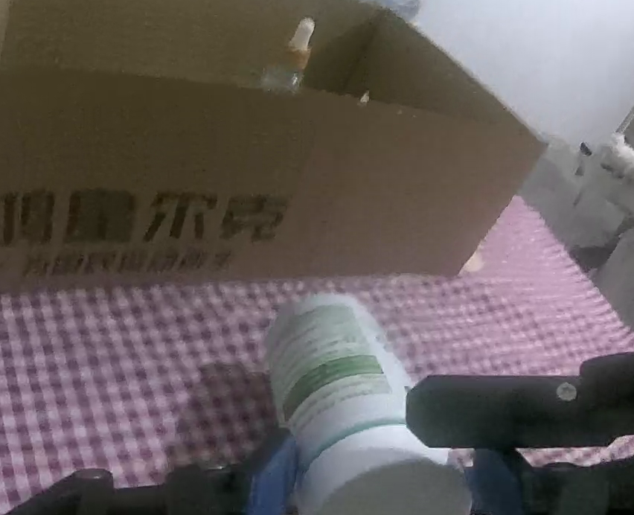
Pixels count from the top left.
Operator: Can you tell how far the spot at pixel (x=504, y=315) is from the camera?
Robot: about 34.9 cm
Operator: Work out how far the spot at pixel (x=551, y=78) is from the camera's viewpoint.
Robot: about 224.9 cm
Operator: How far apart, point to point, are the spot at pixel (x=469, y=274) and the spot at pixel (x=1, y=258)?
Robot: about 28.8 cm
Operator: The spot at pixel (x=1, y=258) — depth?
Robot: about 21.4 cm
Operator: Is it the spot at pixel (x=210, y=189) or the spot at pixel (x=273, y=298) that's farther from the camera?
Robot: the spot at pixel (x=273, y=298)
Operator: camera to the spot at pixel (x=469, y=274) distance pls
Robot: about 37.1 cm
